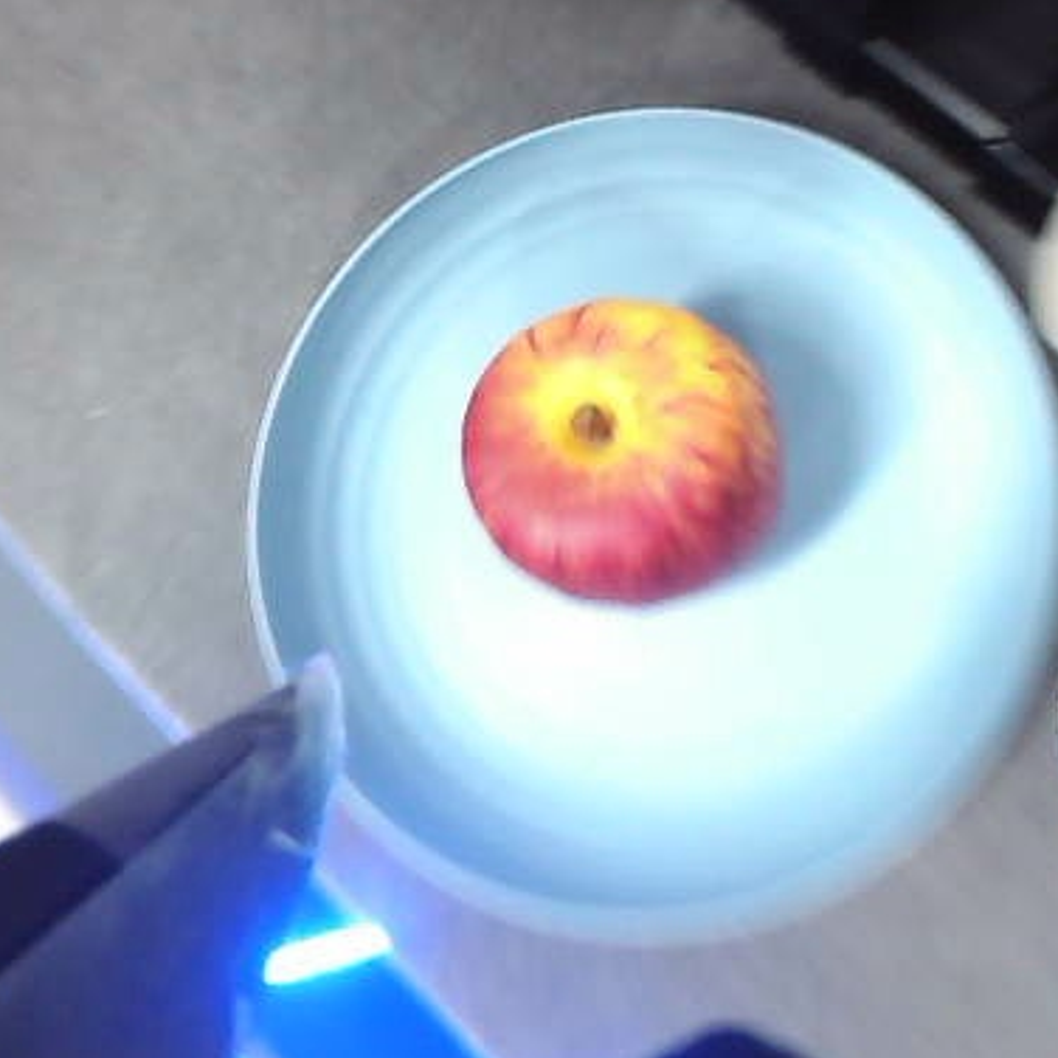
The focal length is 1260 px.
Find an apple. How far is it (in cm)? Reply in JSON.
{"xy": [620, 443], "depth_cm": 25.6}
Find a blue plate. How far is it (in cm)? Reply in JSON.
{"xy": [696, 766], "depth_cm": 31.1}
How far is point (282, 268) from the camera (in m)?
0.35
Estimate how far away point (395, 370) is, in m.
0.33
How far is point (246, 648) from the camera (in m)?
0.34
